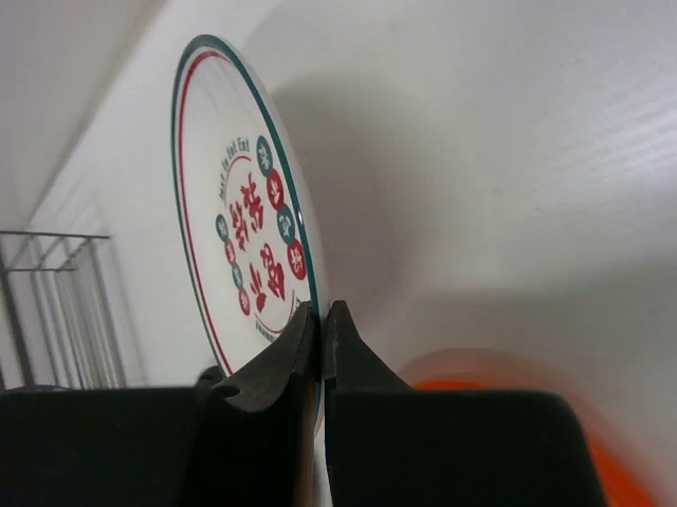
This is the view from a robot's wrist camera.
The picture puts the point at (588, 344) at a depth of 15.7 cm.
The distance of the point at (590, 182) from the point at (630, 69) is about 3.8 cm.
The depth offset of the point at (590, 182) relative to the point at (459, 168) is -3.3 cm.
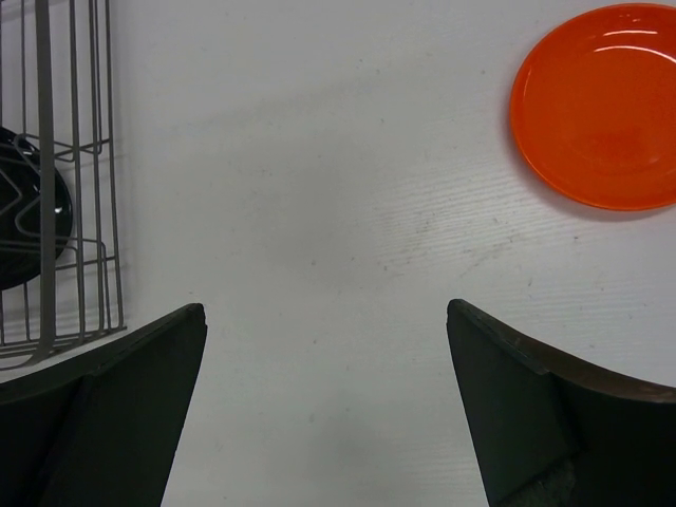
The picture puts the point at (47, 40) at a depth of 30.1 cm.
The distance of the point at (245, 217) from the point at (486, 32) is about 24.6 cm.
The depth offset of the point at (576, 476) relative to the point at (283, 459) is -25.8 cm.
